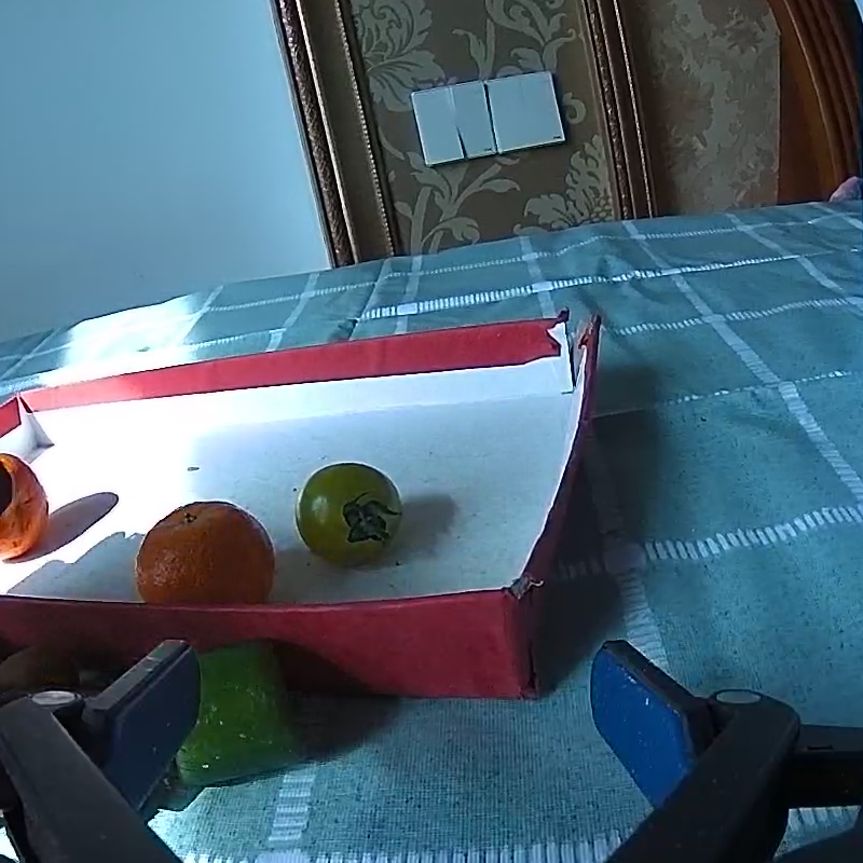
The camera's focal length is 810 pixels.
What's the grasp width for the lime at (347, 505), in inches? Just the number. 1.3
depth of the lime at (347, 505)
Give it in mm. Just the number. 254
